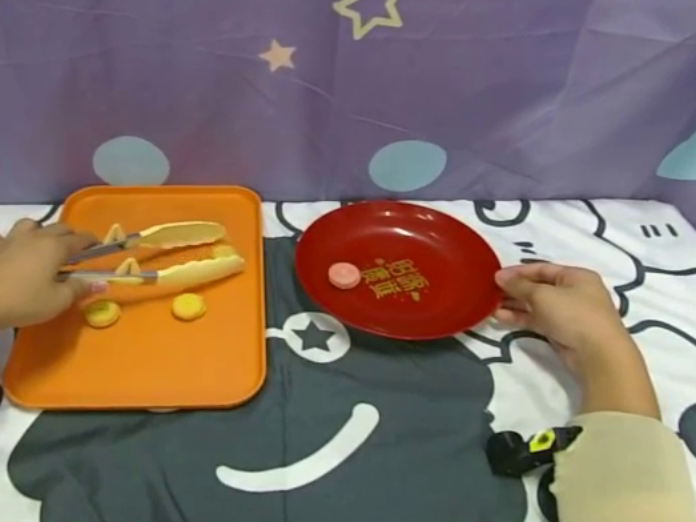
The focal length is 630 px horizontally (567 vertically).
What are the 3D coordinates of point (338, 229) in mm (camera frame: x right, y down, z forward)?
(-10, -36, 647)

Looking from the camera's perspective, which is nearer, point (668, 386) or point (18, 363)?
point (18, 363)

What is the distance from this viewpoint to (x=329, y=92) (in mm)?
610

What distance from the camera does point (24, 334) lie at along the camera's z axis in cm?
54.3

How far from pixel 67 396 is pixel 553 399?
397mm

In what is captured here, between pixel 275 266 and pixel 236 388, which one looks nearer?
pixel 236 388

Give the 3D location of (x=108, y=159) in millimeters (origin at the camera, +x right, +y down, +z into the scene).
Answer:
(-262, -123, 660)

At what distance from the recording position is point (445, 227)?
0.658m

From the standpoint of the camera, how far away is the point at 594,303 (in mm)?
545

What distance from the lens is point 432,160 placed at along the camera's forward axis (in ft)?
2.342

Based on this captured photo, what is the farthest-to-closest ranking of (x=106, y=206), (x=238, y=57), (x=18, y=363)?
(x=106, y=206)
(x=238, y=57)
(x=18, y=363)

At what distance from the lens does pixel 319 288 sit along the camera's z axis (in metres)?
0.626

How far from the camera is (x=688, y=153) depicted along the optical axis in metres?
0.715

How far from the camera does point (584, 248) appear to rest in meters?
0.714

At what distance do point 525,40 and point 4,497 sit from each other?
612mm

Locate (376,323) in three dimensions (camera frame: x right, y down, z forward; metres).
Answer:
(0.025, 0.064, 0.611)

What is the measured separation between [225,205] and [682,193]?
1.703ft

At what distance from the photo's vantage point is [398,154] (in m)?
0.696

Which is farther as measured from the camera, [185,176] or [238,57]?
[185,176]

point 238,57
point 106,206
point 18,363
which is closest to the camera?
point 18,363

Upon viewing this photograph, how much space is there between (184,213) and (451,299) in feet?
0.968

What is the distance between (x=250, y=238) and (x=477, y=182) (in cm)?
28.3

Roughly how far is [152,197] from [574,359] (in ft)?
1.467
